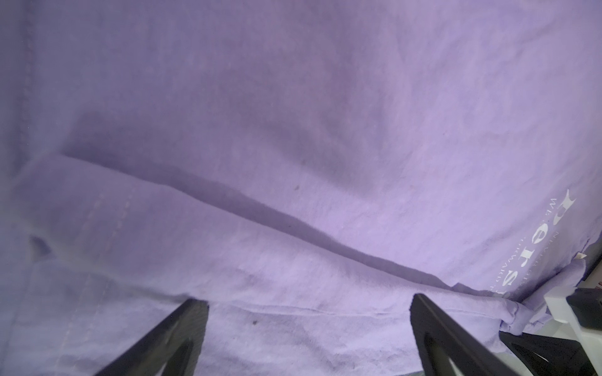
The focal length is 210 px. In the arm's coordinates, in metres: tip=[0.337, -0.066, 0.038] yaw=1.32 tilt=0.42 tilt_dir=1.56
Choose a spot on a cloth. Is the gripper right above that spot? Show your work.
Cloth: at (292, 130)
Where the gripper would land: (290, 272)
Error right in the image ≈ 0.005 m
Error up in the image ≈ 0.069 m
Image right, in the arm's axes = (cos(yaw), sin(yaw)) = (cos(1.32), sin(1.32)) = (0.248, 0.969)
Image up, in the arm's axes = (-sin(yaw), cos(yaw)) = (-0.969, 0.248)
Move = error right × image right + error up × image up = 0.005 × (0.248, 0.969) + 0.069 × (-0.969, 0.248) = (-0.066, 0.022) m
Goal = tip + move = (0.337, -0.066) + (-0.066, 0.022) = (0.271, -0.044) m
Distance to move = √((-0.066)² + 0.022²) = 0.070 m
Lined up (within 0.02 m)? 0.070 ≥ 0.02, so no
